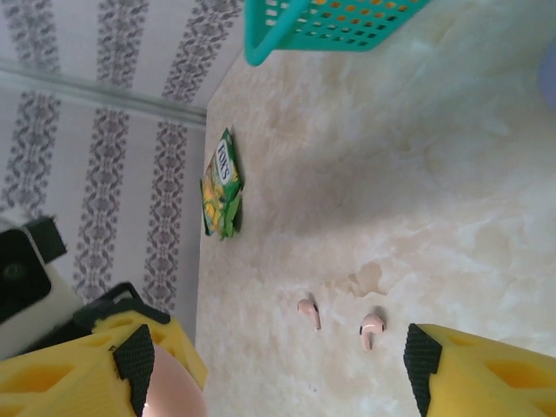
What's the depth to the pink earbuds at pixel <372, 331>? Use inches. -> Depth: 10.1 in.
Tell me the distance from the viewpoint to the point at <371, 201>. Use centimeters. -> It's about 28.5 cm away.
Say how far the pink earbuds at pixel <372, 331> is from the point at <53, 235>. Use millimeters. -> Close to 219 mm.
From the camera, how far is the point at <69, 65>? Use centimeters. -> It's 68.0 cm away.
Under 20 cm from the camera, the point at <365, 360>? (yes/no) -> no
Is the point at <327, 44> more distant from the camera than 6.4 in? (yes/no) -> yes
